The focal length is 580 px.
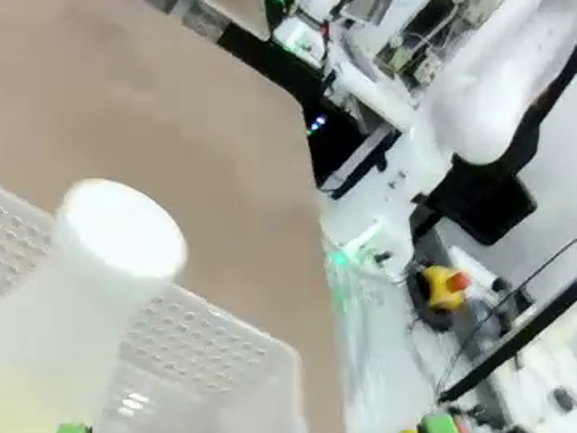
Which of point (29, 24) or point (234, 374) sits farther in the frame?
point (29, 24)

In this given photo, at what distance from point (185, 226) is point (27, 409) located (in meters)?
0.350

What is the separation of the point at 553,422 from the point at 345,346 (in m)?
0.606

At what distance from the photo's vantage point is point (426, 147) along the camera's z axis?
1020mm

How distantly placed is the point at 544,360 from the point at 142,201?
4.544 feet

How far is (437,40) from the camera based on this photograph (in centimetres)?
502.7

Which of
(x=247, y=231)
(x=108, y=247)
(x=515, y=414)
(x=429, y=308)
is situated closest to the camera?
(x=108, y=247)

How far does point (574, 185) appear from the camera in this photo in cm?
329.3

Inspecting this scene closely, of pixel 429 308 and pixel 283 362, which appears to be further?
pixel 429 308

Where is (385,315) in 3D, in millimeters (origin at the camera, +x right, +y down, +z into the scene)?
(181, 182, 1046)

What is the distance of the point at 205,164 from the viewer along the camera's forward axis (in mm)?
688

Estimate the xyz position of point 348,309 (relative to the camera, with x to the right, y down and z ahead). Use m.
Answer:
(0.103, 0.156, 0.962)

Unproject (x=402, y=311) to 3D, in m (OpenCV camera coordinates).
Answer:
(0.226, 0.183, 1.106)

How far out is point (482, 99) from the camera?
908 millimetres

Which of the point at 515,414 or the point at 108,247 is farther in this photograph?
the point at 515,414

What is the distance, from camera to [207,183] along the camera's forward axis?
0.658 metres

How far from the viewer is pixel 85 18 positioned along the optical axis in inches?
31.35

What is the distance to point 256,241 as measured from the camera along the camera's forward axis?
2.080 feet

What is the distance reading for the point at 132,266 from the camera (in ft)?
0.652

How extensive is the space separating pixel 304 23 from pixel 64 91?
160.8cm

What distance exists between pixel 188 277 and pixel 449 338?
2.647 feet

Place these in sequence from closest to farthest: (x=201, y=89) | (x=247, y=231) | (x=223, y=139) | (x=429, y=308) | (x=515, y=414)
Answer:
(x=247, y=231)
(x=223, y=139)
(x=201, y=89)
(x=515, y=414)
(x=429, y=308)

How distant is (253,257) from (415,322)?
0.602 m
